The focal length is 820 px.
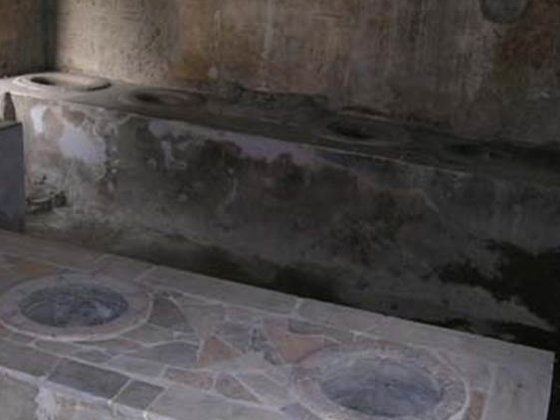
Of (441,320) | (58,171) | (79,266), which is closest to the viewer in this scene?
(79,266)

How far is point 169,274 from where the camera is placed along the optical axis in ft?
11.8

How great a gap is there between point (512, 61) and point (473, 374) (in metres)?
3.78

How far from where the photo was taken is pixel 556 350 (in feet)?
17.2

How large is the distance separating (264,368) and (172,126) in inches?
138

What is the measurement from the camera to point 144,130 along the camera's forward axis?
6202 millimetres

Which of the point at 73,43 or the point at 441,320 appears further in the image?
the point at 73,43

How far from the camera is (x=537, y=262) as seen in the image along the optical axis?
5.43 metres

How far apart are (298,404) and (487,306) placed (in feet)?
10.5

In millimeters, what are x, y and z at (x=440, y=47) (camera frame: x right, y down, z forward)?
(1222, -1244, 6345)

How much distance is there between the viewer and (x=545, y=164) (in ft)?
19.2

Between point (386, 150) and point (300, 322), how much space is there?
109 inches

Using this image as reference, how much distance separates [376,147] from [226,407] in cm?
349

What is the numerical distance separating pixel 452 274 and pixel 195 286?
104 inches

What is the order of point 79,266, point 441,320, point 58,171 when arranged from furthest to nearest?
point 58,171, point 441,320, point 79,266

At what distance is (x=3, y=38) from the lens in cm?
706

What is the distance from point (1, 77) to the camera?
7.08 metres

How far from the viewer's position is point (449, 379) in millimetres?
2927

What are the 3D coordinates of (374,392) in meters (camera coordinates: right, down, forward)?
(0.33, 0.64, 2.91)

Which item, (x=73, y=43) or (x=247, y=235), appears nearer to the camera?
(x=247, y=235)

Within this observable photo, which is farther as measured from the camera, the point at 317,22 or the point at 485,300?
the point at 317,22

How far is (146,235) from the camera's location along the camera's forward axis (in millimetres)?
6303

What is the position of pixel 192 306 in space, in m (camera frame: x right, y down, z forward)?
(-0.35, 0.39, 3.31)
